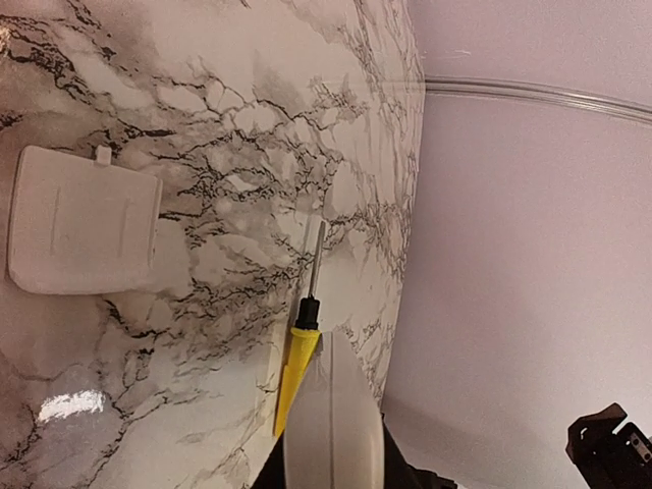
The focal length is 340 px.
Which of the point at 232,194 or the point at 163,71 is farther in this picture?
the point at 232,194

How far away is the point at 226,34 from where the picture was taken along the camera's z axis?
11.8 centimetres

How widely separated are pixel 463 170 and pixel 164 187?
660 millimetres

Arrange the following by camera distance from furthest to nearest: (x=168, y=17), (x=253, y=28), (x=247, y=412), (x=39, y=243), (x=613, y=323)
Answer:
(x=613, y=323) > (x=247, y=412) > (x=253, y=28) > (x=168, y=17) > (x=39, y=243)

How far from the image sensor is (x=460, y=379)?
61.6 cm

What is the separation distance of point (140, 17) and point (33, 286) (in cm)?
8.5

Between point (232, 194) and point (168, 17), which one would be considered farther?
point (232, 194)

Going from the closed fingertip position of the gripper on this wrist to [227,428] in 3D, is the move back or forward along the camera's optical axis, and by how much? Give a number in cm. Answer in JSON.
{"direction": "forward", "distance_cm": 6.2}

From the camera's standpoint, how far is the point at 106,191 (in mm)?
83

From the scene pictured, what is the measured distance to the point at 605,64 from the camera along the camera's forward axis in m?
0.450

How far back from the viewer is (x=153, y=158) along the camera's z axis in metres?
0.099

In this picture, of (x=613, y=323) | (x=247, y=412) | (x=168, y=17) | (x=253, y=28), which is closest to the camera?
(x=168, y=17)

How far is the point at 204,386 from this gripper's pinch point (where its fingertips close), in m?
0.073

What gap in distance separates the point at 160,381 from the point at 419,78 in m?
0.639

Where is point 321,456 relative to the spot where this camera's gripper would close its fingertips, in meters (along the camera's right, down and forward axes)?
(-0.003, -0.011, -0.032)

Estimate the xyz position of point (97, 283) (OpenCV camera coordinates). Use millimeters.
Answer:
(-69, 9, 84)

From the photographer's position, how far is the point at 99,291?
86 mm

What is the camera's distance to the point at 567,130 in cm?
59.2

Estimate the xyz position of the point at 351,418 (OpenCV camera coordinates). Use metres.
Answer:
(0.004, 0.036, 0.068)

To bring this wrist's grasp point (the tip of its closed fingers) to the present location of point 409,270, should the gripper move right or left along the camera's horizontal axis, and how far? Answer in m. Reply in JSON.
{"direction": "right", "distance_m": 0.152}

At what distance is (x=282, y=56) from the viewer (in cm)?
15.9

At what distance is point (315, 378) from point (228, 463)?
4.92 inches

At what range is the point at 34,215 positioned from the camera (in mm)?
63

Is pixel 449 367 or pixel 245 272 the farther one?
pixel 449 367

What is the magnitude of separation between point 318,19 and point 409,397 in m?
0.660

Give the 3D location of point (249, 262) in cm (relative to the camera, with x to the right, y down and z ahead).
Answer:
(-4.0, 0.5, 16.1)
